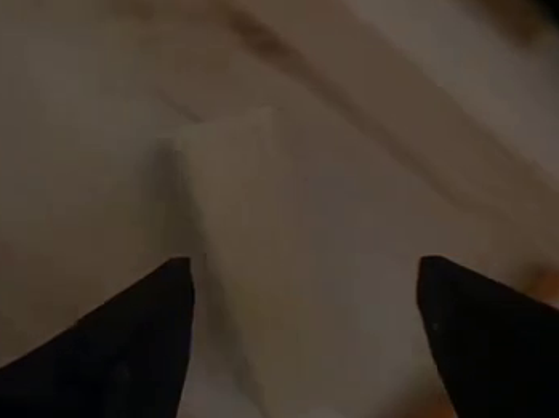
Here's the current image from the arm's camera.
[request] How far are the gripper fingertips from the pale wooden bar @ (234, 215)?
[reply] The pale wooden bar @ (234, 215) sits 26 millimeters from the gripper's fingertips.
